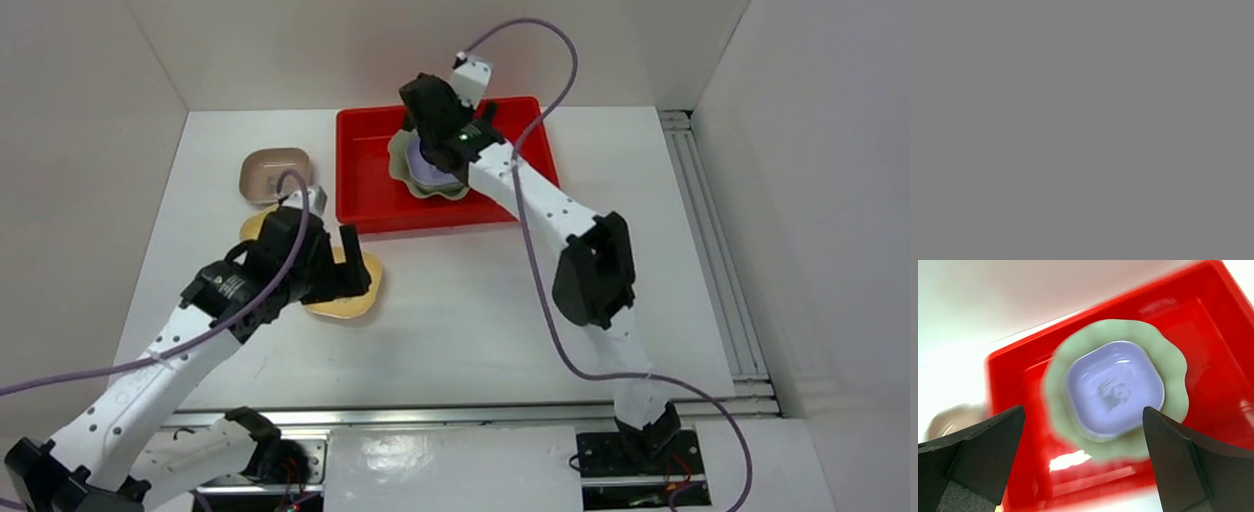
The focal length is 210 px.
how far is the hand from the lavender dish at (1115, 391) at the finger tips
(in metres) Answer: 0.207
Check the distance from my fingertips to the large pale green scalloped dish at (1164, 354). (in metres) Answer: 0.209
